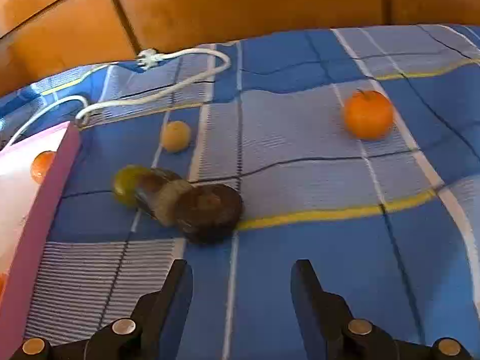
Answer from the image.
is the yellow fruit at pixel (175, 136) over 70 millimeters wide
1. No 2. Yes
1
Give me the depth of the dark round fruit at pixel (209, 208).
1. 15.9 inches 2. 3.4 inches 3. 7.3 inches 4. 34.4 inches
3
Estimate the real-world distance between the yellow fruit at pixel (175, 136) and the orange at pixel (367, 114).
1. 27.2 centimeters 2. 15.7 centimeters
2
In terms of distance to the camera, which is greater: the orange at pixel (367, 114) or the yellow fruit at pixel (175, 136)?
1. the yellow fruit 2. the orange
1
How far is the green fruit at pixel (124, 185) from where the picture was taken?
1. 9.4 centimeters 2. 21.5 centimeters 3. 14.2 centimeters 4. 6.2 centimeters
2
